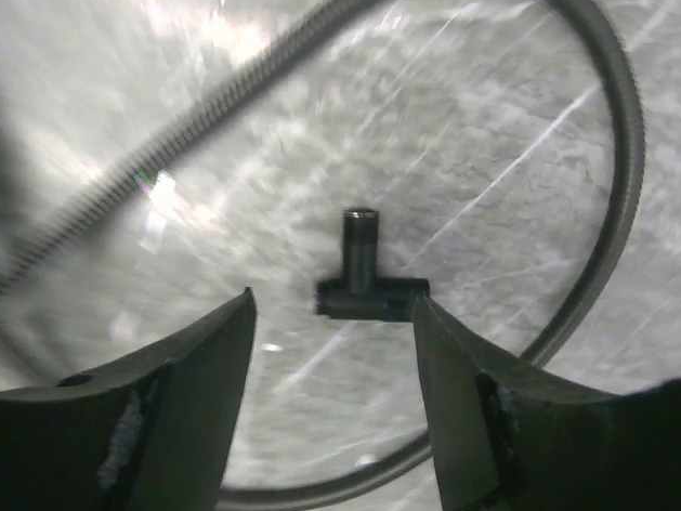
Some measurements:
> what depth is the point at column 15, row 149 at
[millimeters] Answer in a sentence.
The point at column 15, row 149 sits about 222 millimetres away.
> what depth is the point at column 457, row 272 at
[millimeters] Answer in a sentence.
The point at column 457, row 272 sits about 254 millimetres away.
> what depth is the point at column 421, row 148 at
[millimeters] Answer in a sentence.
The point at column 421, row 148 sits about 231 millimetres away.
> what depth is the point at column 87, row 49 at
[millimeters] Answer in a sentence.
The point at column 87, row 49 sits about 210 millimetres away.
> what depth is the point at column 540, row 177 at
[millimeters] Answer in a sentence.
The point at column 540, row 177 sits about 238 millimetres away.
> what depth is the point at column 158, row 358 at
[millimeters] Answer in a sentence.
The point at column 158, row 358 sits about 90 millimetres away.
